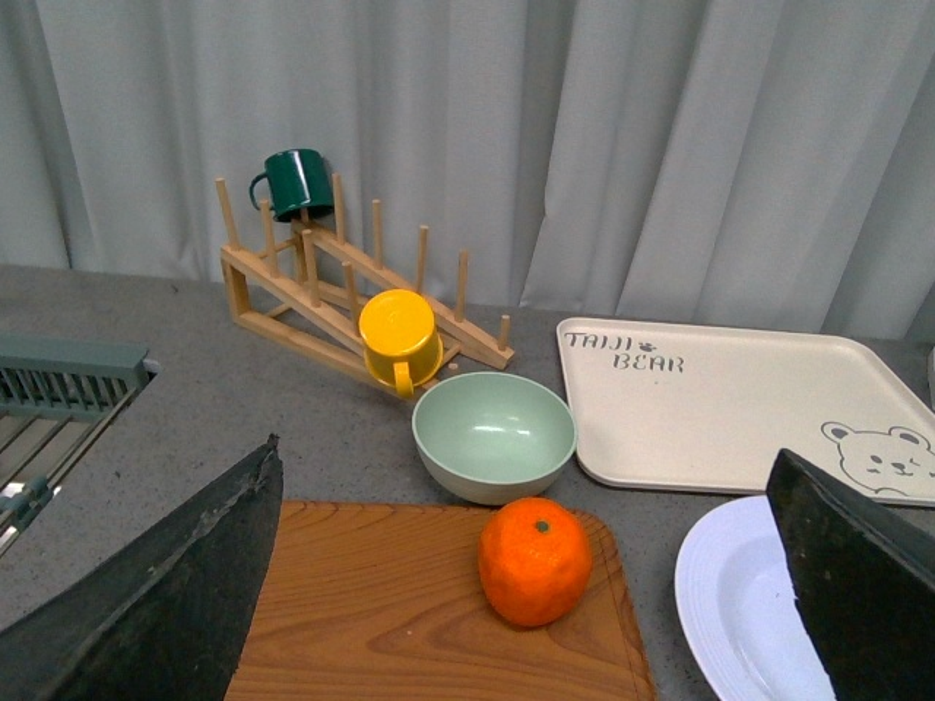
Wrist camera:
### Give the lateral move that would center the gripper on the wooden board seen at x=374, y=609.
left: 2.8 in

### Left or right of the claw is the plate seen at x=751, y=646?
right

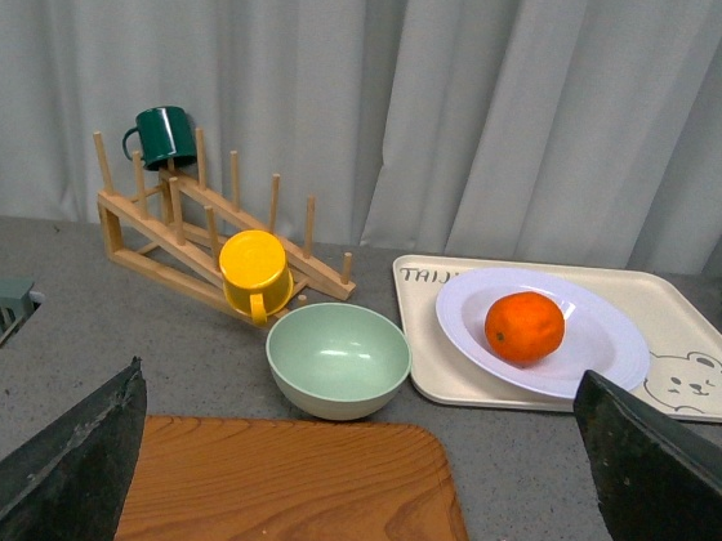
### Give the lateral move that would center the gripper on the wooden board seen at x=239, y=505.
left: 2.5 in

